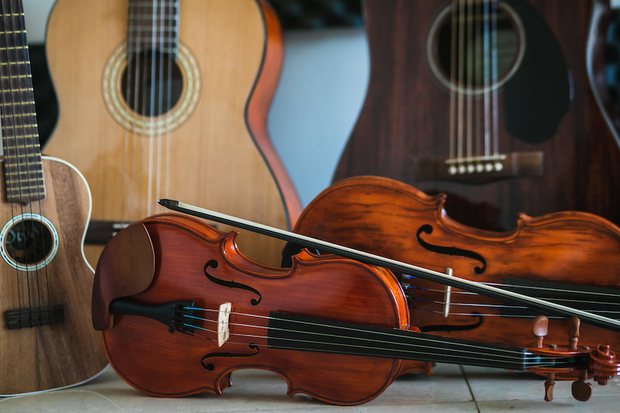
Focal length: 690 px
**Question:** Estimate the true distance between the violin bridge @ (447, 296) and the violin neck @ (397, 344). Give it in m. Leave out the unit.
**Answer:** 0.13

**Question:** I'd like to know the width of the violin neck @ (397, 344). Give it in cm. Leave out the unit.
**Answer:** 3

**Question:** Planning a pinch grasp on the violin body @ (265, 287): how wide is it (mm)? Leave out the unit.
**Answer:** 174

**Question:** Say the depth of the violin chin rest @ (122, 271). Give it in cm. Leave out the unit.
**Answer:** 78

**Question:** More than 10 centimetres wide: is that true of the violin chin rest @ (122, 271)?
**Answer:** no

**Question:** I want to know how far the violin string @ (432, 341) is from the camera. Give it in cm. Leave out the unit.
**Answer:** 70

